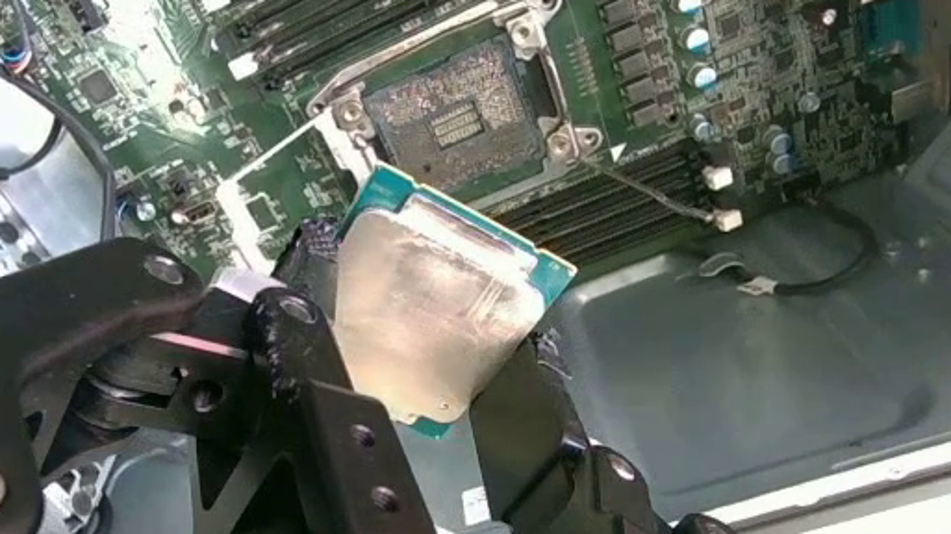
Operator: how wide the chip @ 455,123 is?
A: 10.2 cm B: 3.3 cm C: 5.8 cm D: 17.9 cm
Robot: C
